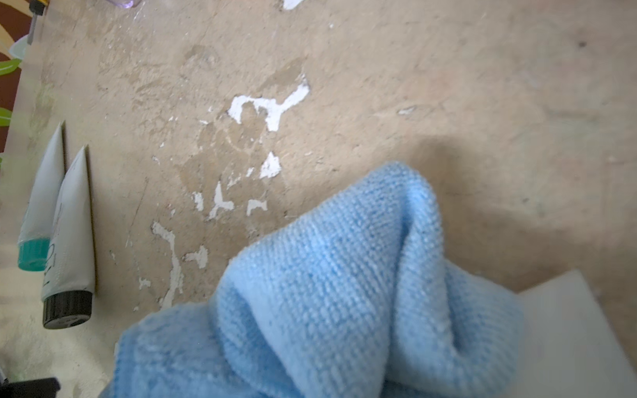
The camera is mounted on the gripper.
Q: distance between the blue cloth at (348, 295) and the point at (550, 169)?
~0.081 meters

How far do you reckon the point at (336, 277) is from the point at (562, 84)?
~0.099 meters

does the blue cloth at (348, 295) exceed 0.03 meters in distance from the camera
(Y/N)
Y

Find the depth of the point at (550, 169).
~0.085 meters

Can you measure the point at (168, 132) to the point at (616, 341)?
~0.263 meters

